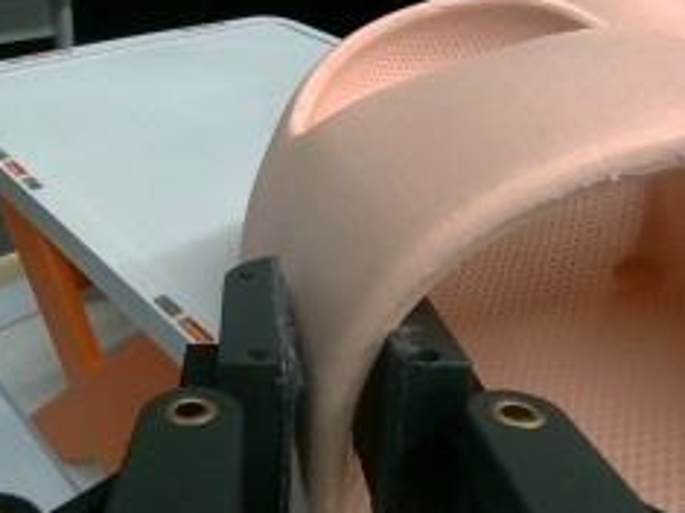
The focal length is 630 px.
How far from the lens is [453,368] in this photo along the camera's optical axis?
76 mm

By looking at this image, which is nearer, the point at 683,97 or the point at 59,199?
the point at 683,97

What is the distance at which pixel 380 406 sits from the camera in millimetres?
83

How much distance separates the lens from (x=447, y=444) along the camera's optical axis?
0.078 m

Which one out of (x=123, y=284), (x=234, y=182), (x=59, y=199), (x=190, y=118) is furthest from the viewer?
(x=190, y=118)

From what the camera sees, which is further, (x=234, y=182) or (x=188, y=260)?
(x=234, y=182)

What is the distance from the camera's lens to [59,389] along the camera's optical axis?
1.125 ft

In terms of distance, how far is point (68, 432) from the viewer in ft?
0.913

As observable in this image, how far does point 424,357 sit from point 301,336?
0.022 m

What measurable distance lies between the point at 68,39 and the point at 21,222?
196.9 cm

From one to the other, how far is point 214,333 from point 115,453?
0.347 ft

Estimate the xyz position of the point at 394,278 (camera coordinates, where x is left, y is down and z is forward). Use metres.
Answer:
(-0.006, 0.003, 0.081)

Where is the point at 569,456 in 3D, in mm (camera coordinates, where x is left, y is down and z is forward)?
(-23, 20, 67)

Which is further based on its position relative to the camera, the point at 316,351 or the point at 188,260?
the point at 188,260

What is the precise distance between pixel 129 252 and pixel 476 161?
0.467 feet

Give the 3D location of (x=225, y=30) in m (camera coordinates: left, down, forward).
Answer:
(0.073, -0.141, 0.390)

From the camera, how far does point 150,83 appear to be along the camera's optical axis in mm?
308

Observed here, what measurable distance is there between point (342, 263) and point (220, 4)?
172.4cm

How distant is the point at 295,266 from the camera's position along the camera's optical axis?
0.344 feet

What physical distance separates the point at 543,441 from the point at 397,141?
4.8cm

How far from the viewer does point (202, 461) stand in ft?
0.201

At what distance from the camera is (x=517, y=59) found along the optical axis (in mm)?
101

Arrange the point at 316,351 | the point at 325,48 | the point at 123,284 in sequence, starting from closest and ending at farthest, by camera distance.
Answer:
the point at 316,351
the point at 123,284
the point at 325,48
